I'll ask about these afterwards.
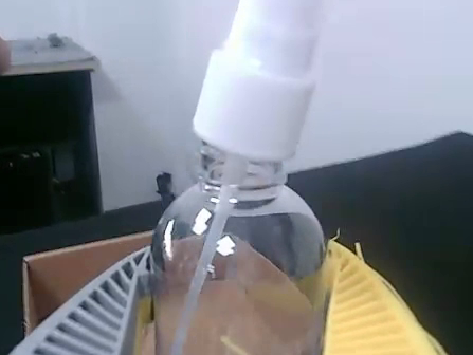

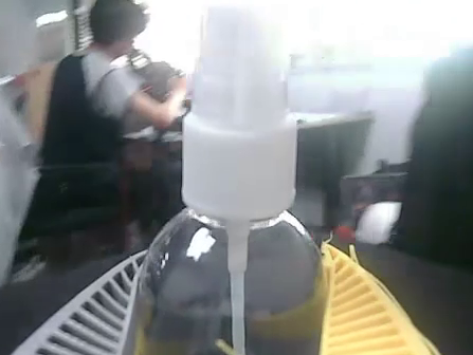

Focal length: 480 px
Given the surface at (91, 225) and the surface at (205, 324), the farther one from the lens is the surface at (91, 225).
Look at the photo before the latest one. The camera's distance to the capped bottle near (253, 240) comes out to 0.108 m.
